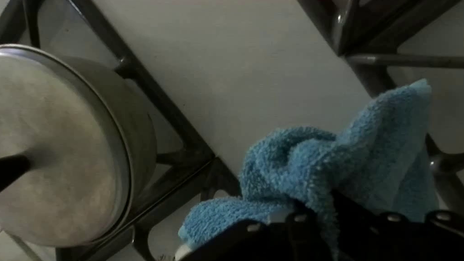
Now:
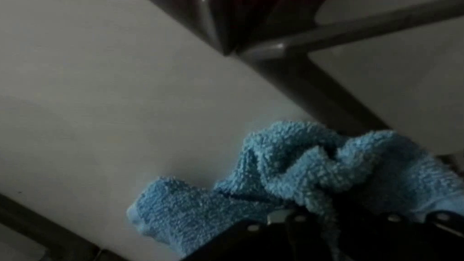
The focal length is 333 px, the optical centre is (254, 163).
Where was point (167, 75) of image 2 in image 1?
[299, 59]
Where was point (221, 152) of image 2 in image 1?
[313, 115]
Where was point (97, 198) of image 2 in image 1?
[227, 121]
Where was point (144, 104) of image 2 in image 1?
[279, 72]
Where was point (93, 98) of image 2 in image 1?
[251, 61]
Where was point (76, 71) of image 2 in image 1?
[248, 42]
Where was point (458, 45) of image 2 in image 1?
out of view
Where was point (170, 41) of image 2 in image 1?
[308, 40]
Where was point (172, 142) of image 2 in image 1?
[286, 100]
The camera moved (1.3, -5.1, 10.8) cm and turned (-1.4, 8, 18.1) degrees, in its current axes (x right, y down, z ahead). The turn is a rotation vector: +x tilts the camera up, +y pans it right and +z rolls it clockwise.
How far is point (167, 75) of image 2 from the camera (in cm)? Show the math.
In image 1: (299, 59)
Lens distortion: small
With the camera's turn undone = (299, 59) rotated by (1.4, -8, -18.1) degrees = (217, 49)
Shift in x = 217 − 167 = 50 px
Pixels from centre = 217 − 254 = -37 px
Depth = (focal length × move right − pixels from centre × move ahead) ÷ shift = (333 × 1.3 − (-37) × 10.8) ÷ 50 = (432.9 − (-399.6)) ÷ 50 = 832.5 ÷ 50 = 16.6 cm
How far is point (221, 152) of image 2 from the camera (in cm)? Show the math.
In image 1: (313, 115)
Lens distortion: small
With the camera's turn undone = (313, 115) rotated by (1.4, -8, -18.1) degrees = (248, 99)
Shift in y = 99 − 152 = -53 px
Pixels from centre = 99 − 163 = -64 px
Depth = (focal length × move down − pixels from centre × move ahead) ÷ shift = (333 × (-5.1) − (-64) × 10.8) ÷ (-53) = (-1698.3 − (-691.2)) ÷ (-53) = -1007.1 ÷ (-53) = 19.0 cm
